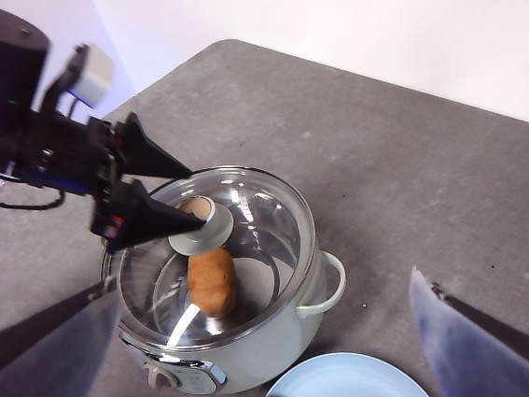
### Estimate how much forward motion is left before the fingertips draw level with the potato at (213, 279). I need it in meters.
0.291

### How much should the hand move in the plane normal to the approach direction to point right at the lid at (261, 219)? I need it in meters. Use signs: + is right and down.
(-0.008, 0.136)

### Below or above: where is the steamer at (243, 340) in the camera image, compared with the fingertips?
below

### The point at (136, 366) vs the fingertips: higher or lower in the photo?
lower

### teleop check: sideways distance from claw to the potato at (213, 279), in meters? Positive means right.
-0.061

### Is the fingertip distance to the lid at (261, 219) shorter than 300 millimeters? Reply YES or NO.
NO

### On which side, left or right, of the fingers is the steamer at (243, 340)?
left

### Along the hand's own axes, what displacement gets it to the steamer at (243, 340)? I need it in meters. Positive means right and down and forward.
(-0.023, 0.189, 0.211)

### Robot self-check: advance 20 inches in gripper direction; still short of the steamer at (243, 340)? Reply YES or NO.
NO

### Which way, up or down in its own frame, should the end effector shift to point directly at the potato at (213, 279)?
down

